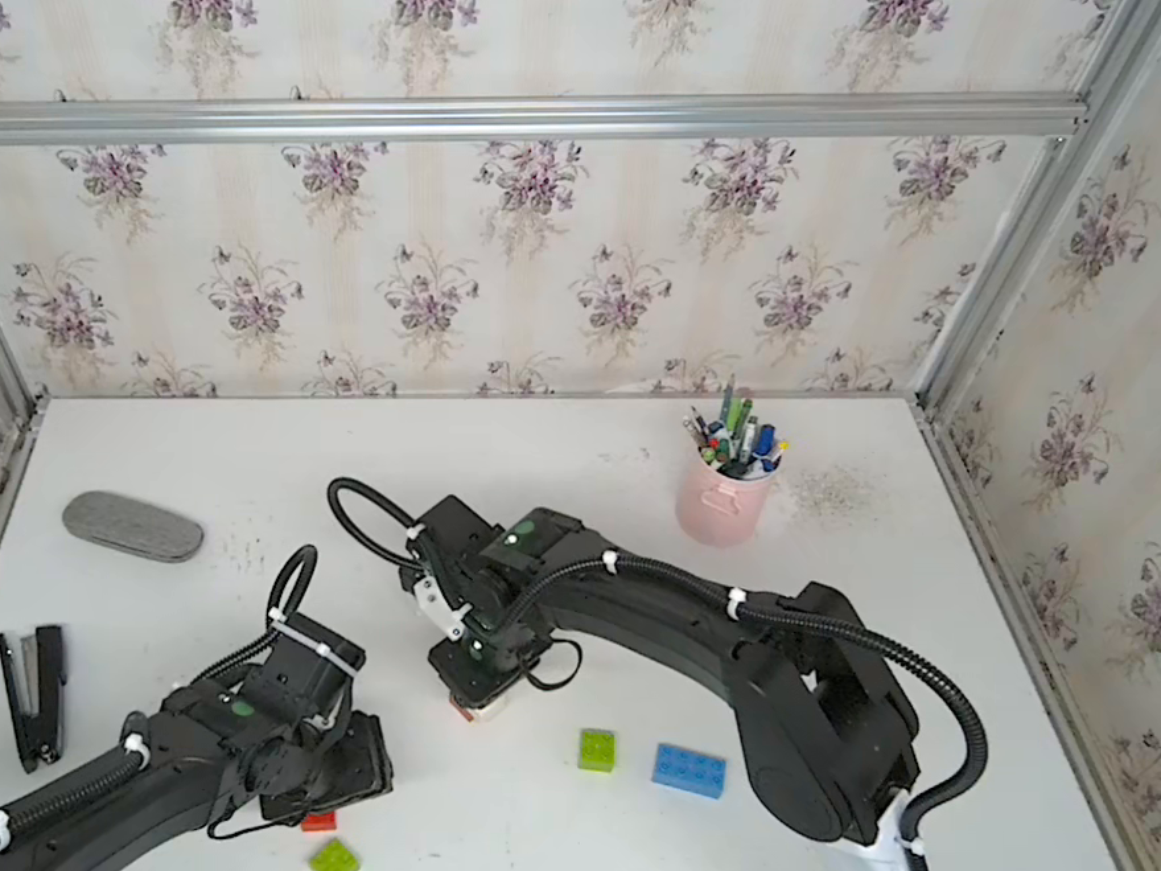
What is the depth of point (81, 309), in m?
1.150
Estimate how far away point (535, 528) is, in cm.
71.8
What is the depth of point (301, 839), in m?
0.869
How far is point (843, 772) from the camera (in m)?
0.545
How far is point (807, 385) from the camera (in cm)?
126.9
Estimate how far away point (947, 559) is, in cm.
108.9
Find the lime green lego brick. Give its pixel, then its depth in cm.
(334, 865), 84.0 cm
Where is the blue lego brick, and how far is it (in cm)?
(674, 765), 89.7 cm
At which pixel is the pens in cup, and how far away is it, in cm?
(736, 446), 105.8 cm
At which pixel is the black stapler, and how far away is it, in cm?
(36, 661), 95.5 cm
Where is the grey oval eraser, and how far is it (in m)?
(127, 522), 1.046 m
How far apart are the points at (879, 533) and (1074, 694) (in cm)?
25.2
